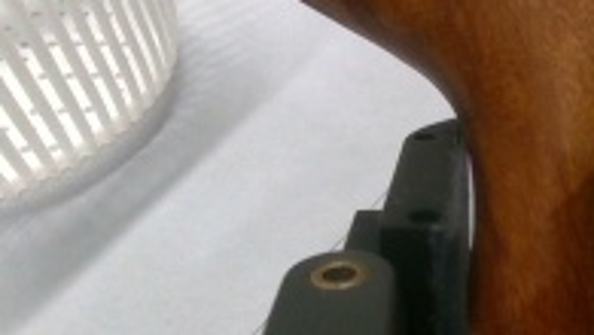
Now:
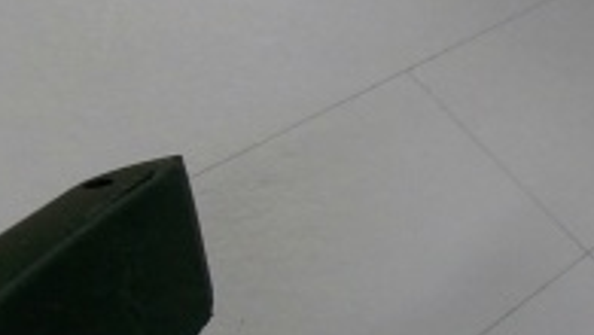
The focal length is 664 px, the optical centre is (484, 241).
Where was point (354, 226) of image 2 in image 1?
out of view
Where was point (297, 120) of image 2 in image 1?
out of view
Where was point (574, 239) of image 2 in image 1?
out of view
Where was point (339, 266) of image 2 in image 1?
out of view
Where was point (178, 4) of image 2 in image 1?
out of view
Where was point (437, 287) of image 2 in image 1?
out of view
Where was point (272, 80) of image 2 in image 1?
out of view
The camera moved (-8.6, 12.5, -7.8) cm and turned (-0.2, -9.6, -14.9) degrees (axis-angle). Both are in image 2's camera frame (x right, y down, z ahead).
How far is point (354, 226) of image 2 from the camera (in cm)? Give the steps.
Same point in image 1: out of view, so can't triangulate
Depth ≈ 20.0 cm
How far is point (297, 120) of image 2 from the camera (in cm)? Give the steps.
Same point in image 1: out of view, so can't triangulate
Depth ≈ 21.7 cm
